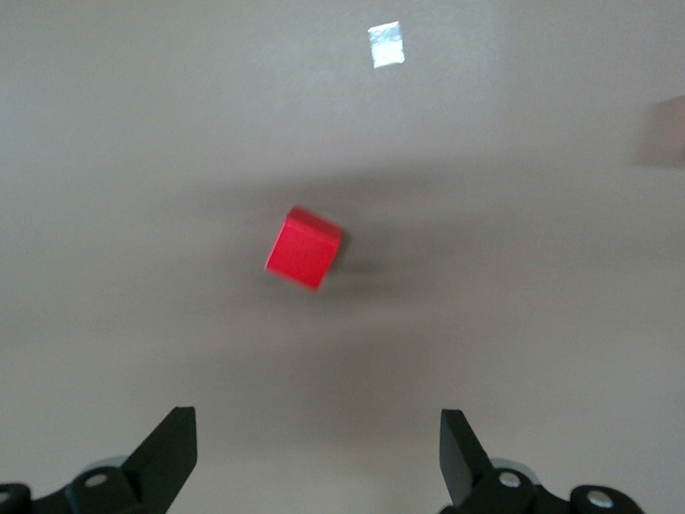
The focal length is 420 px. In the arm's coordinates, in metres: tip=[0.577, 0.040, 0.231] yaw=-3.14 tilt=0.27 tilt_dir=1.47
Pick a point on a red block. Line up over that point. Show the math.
Red block: pixel (307, 241)
Spot straight below the gripper: (341, 238)
Error right in the image ≈ -0.025 m
Error up in the image ≈ 0.014 m
Image right, in the arm's axes = (cos(yaw), sin(yaw)) = (cos(-3.14), sin(-3.14)) = (-1.000, -0.002)
Image up, in the arm's axes = (-sin(yaw), cos(yaw)) = (0.002, -1.000)
Move = error right · image right + error up · image up = -0.025 · (-1.000, -0.002) + 0.014 · (0.002, -1.000) = (0.025, -0.014) m
Target = tip + move = (0.577, 0.040) + (0.025, -0.014) = (0.602, 0.026) m
Length of the move = √(0.025² + (-0.014)²) = 0.029 m
Lined up already (within 0.02 m)? 0.029 ≥ 0.02, so no
